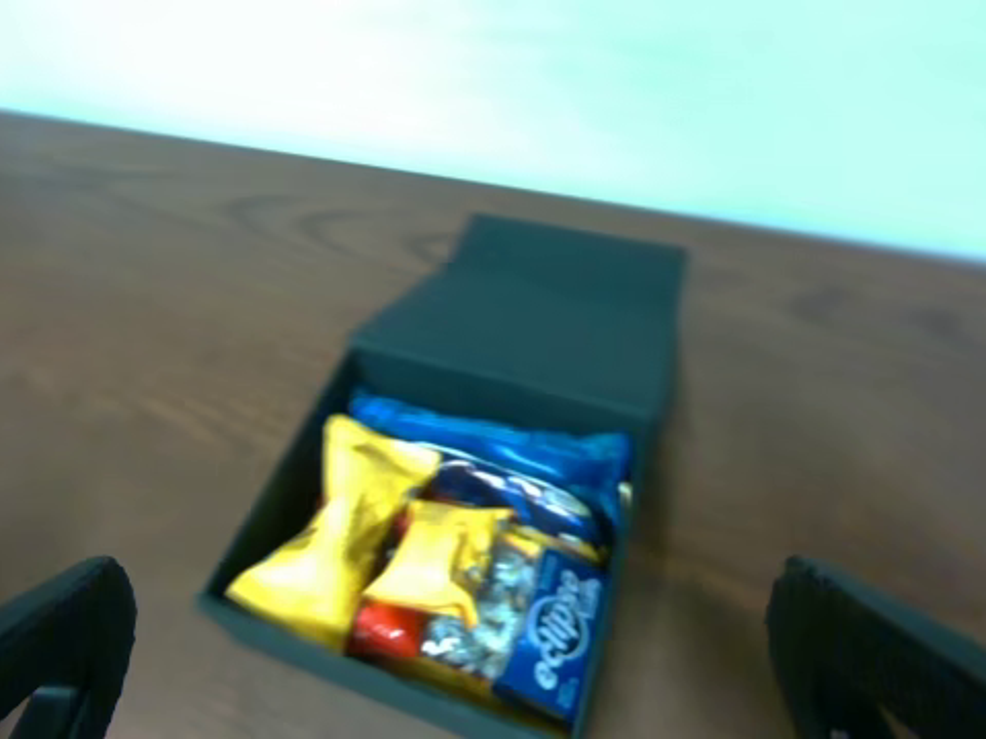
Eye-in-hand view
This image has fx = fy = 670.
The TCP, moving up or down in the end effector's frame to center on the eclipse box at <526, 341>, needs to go 10 centimetres down.
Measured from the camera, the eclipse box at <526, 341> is 45 centimetres away.
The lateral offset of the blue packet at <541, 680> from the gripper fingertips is 5 centimetres to the right.
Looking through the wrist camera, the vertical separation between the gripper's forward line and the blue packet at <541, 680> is 19 centimetres down.
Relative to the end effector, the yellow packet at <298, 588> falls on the left.
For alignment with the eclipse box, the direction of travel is right.
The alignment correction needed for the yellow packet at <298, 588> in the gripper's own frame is 7 centimetres to the left and 17 centimetres down.
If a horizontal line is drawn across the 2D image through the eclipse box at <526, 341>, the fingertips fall below it.
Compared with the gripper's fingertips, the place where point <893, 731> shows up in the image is lower.
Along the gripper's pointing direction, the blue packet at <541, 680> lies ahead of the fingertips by 15 centimetres.
